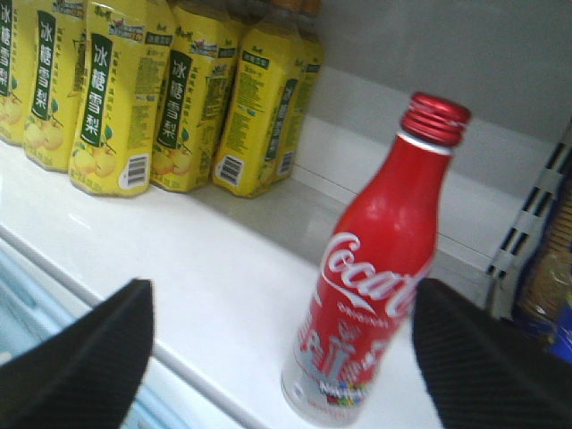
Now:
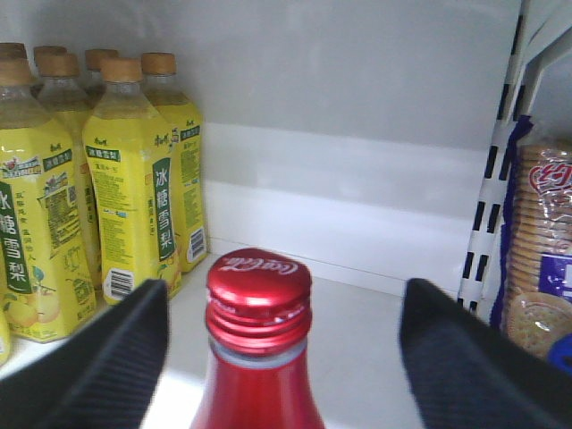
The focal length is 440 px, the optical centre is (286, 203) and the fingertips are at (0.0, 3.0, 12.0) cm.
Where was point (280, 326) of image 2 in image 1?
[450, 128]
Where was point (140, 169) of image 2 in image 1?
[279, 80]
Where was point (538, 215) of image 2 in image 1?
out of view
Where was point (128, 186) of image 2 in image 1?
[265, 90]
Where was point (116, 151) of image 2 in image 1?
[267, 60]
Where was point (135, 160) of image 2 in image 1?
[278, 71]
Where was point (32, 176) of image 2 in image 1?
[209, 58]
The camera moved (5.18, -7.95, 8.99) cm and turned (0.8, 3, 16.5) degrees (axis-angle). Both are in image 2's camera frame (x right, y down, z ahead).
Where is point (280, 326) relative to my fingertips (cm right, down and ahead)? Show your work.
In image 1: (450, 128)
Lens distortion: small
Corrected for the turn = (450, 128) rotated by (-0.8, -3, -16.5) degrees = (398, 96)
Shift in y = 96 − 326 = -230 px
Pixels from centre = 96 − 203 = -107 px
Depth = (focal length × move down − pixels from centre × move ahead) ÷ shift = (440 × (-7.95) − (-107) × 8.99) ÷ (-230) = (-3498 − (-961.93)) ÷ (-230) = -2536.07 ÷ (-230) = 11.0 cm
Right of the camera = (x − centre x) × depth ÷ focal length = (280 − 286) × 11.0 ÷ 440 = -0.1 cm
Down from the camera = (y − centre y) × depth ÷ focal length = (326 − 203) × 11.0 ÷ 440 = 3.1 cm
From the fingertips = (right, down, depth) − fingertips = (-0.1, 3.1, 11.0) − (0.0, 3.0, 12.0) = (-0.1, 0.1, -1.0) cm
Is that point where the fingertips would close? yes
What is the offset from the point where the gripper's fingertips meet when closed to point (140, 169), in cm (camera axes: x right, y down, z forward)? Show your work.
In image 1: (279, 80)
Lens distortion: small
Corrected for the turn = (279, 80) rotated by (-0.8, -3, -16.5) degrees = (222, 96)
Shift in x = 222 − 140 = 82 px
Pixels from centre = 222 − 286 = -64 px
Depth = (focal length × move right − pixels from centre × move ahead) ÷ shift = (440 × 5.18 − (-64) × 8.99) ÷ 82 = (2279.2 − (-575.36)) ÷ 82 = 2854.56 ÷ 82 = 34.8 cm
Right of the camera = (x − centre x) × depth ÷ focal length = (140 − 286) × 34.8 ÷ 440 = -11.5 cm
Down from the camera = (y − centre y) × depth ÷ focal length = (169 − 203) × 34.8 ÷ 440 = -2.7 cm
From the fingertips = (right, down, depth) − fingertips = (-11.5, -2.7, 34.8) − (0.0, 3.0, 12.0) = (-11.5, -5.7, 22.8) cm
Is that point where the fingertips would close? no
